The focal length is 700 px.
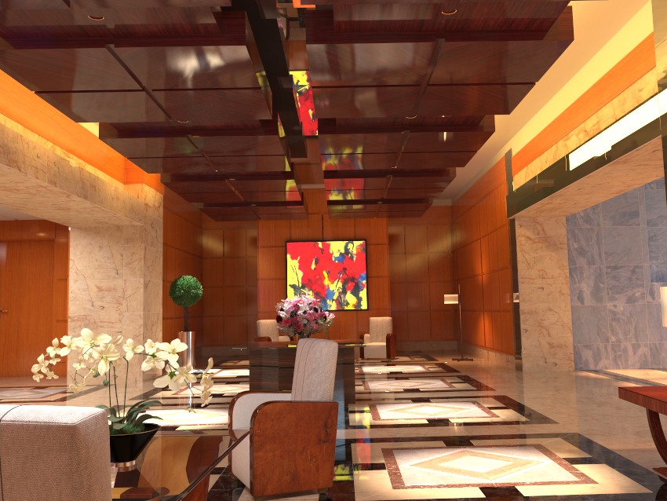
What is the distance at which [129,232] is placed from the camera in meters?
12.4

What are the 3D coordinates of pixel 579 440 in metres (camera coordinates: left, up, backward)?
(-2.11, -1.63, -5.95)

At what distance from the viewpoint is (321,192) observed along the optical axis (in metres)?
17.2

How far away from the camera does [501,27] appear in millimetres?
5492

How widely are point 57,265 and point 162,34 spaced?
9329mm

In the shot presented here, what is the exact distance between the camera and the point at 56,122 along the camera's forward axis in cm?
950

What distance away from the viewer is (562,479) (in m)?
4.66

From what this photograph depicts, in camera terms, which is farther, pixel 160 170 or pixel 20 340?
pixel 20 340

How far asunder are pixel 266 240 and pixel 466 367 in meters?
6.19

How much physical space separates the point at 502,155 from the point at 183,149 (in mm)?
6693

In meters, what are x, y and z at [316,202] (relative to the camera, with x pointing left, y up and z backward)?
(0.42, 1.18, -17.24)

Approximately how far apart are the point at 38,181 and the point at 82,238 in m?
4.43

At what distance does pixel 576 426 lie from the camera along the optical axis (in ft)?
21.9

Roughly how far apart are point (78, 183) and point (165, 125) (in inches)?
75.1

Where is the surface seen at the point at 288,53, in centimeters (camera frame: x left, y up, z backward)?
(53, 231, -810)

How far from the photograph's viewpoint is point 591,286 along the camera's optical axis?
12412 millimetres

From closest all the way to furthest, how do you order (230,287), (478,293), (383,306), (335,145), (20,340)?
1. (335,145)
2. (20,340)
3. (478,293)
4. (383,306)
5. (230,287)

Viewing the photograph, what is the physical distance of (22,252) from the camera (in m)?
14.1

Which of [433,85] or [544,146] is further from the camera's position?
[544,146]

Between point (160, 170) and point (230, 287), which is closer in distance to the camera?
point (160, 170)

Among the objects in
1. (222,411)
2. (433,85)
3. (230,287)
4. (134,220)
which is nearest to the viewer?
(433,85)

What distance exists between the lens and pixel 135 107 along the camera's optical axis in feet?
23.6

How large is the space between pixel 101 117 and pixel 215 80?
1.82m
